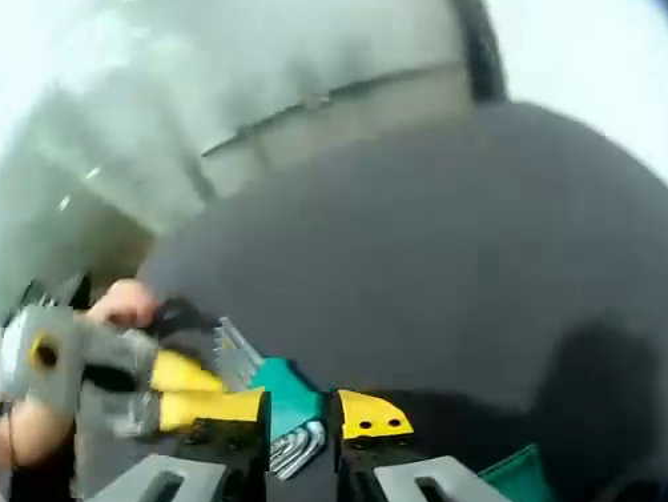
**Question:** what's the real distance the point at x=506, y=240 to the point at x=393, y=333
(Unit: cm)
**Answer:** 10.6 centimetres

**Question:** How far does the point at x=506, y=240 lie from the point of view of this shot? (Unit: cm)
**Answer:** 17.4 centimetres

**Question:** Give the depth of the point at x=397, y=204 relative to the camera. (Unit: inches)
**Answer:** 9.7 inches

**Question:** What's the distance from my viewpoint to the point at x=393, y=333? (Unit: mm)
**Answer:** 160 millimetres

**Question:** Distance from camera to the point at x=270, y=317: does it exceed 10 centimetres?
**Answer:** yep

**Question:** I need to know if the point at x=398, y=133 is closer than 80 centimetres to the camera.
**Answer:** yep

